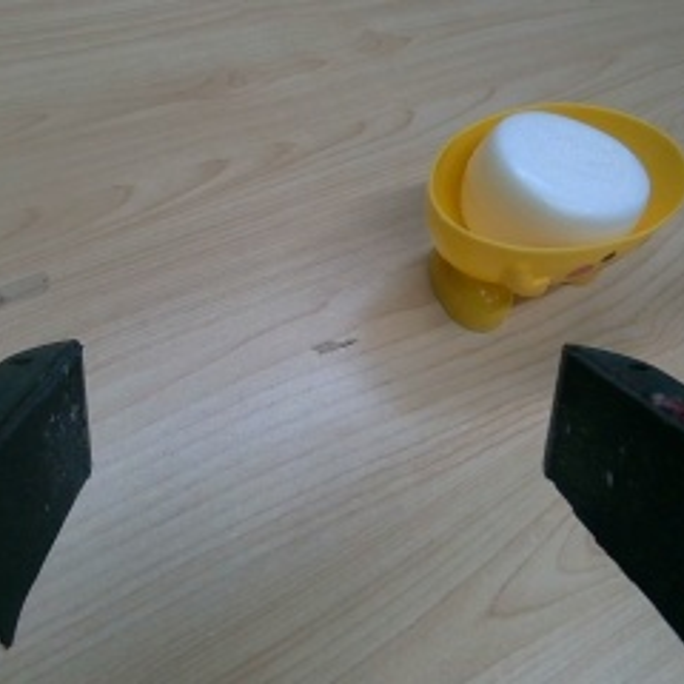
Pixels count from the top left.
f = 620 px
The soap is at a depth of 8.7 inches.
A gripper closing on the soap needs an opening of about 2.6 inches.
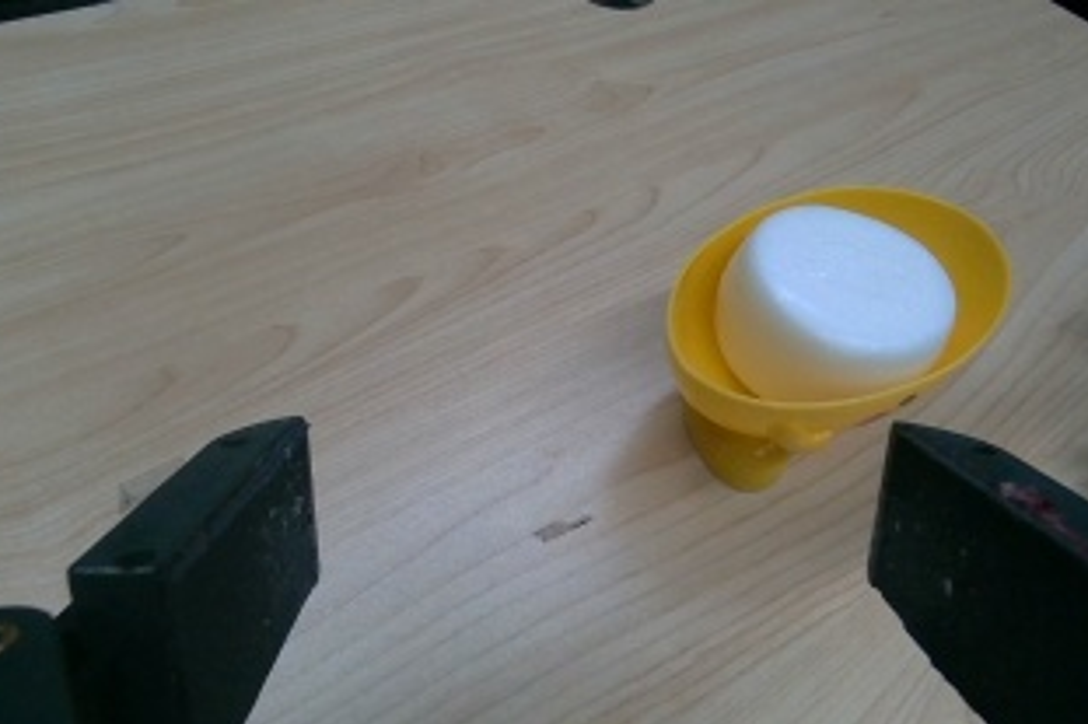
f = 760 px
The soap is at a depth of 8.3 inches.
